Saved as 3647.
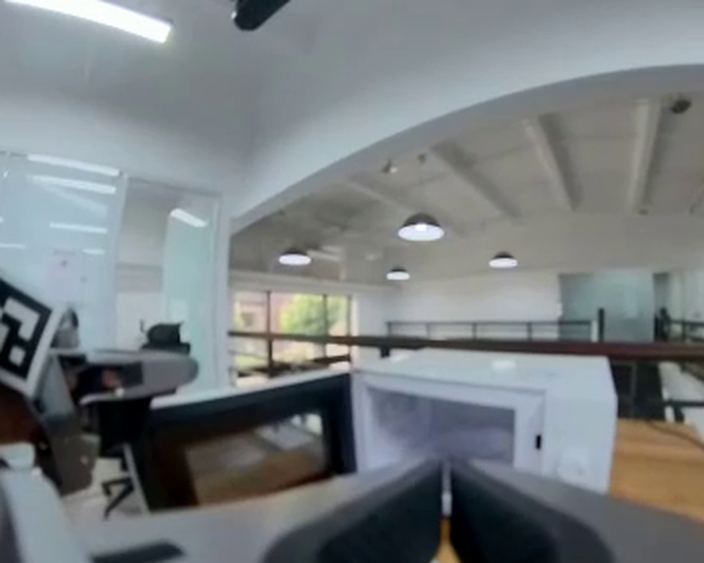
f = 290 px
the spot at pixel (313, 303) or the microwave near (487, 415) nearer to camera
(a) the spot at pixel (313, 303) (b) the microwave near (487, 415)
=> (b) the microwave near (487, 415)
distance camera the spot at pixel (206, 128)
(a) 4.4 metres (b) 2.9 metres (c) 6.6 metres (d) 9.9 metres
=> (b) 2.9 metres
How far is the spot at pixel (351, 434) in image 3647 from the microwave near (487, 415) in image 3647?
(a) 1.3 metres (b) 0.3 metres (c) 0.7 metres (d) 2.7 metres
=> (b) 0.3 metres
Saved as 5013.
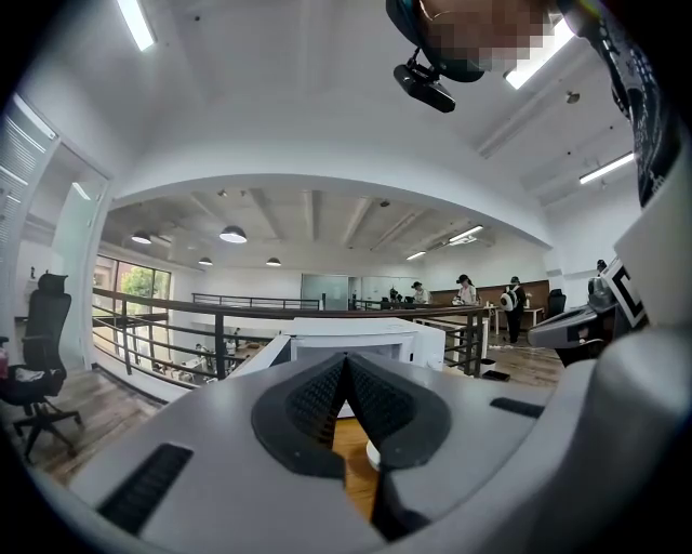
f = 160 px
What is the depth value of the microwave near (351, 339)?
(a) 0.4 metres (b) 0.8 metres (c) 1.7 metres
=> (a) 0.4 metres
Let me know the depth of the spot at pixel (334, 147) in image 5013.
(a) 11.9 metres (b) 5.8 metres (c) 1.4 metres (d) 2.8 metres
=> (c) 1.4 metres
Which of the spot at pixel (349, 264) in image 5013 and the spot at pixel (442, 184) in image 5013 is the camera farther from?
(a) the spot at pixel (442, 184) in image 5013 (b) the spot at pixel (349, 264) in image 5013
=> (b) the spot at pixel (349, 264) in image 5013
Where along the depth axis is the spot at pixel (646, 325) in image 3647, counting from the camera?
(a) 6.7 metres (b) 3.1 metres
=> (b) 3.1 metres
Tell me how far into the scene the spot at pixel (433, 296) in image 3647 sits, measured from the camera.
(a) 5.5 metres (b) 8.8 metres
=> (a) 5.5 metres
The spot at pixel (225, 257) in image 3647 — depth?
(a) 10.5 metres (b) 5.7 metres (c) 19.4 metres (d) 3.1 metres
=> (d) 3.1 metres
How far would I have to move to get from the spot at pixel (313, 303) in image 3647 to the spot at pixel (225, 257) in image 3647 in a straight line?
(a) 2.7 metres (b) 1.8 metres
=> (a) 2.7 metres
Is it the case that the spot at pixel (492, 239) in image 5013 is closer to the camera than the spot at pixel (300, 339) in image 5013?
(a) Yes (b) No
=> (b) No
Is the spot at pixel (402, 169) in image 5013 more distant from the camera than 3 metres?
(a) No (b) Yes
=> (a) No
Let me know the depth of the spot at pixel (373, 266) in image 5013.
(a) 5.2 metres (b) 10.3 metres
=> (a) 5.2 metres
